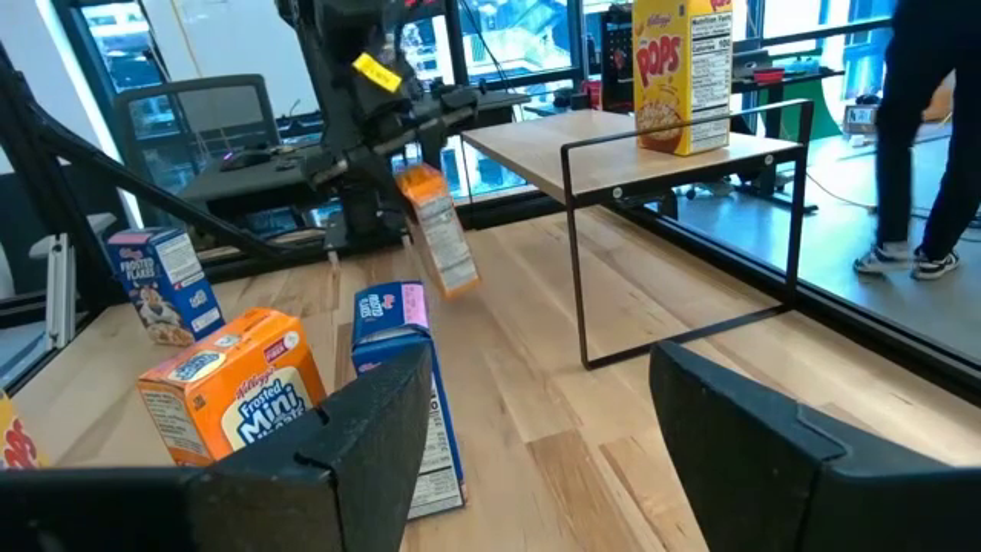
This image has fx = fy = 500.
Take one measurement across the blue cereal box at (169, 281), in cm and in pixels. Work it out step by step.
Physical size ≈ 8.3 cm
Endpoints: (131, 298), (200, 268)
Size in pixels = √((200 − 131)² + (298 − 268)²) = 75 px
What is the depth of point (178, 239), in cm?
50.7
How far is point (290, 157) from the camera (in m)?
1.247
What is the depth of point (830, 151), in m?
3.852
